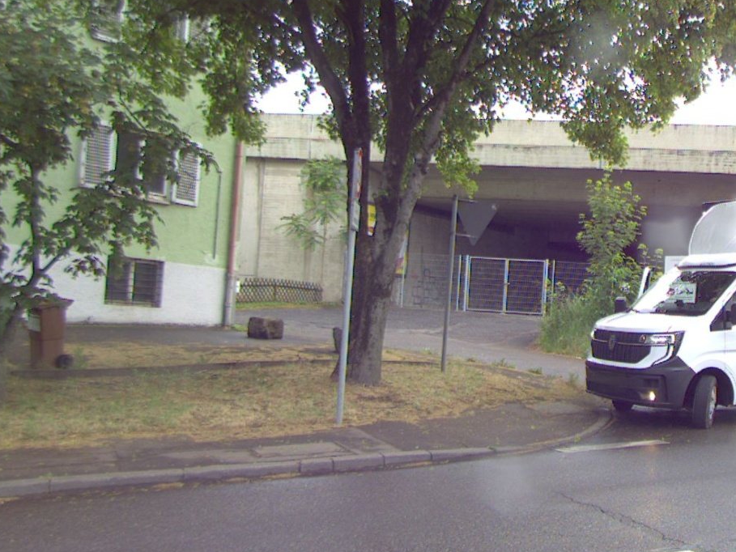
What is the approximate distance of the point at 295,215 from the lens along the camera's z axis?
33365 millimetres

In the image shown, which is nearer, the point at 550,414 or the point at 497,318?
the point at 550,414

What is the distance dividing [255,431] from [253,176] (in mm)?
26196

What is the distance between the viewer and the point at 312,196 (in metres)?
33.4

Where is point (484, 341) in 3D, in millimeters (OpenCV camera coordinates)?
(3072, 1650, 20861)

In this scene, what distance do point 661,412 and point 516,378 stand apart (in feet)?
8.85

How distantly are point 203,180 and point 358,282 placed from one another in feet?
27.1

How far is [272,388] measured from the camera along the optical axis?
10.9 metres

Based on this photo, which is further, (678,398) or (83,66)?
(678,398)

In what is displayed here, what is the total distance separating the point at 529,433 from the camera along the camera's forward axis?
917cm

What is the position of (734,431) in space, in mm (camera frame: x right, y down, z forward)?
(4747, 1953, 9671)

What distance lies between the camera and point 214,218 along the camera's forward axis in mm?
19042

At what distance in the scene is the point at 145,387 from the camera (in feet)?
35.6

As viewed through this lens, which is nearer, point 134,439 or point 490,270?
point 134,439

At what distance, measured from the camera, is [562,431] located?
9.26 m

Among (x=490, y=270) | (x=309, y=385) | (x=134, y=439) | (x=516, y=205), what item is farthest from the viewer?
(x=490, y=270)

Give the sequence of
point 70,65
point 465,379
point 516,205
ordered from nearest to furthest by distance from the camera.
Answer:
point 70,65
point 465,379
point 516,205

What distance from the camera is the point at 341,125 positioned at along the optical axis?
12.1 m

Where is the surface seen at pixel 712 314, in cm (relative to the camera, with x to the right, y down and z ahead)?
(454, 48, 996)

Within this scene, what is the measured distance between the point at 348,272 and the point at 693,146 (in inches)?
828

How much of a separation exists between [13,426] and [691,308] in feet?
26.1

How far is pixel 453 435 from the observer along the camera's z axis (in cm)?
875

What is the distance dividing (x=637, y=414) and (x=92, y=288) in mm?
11511
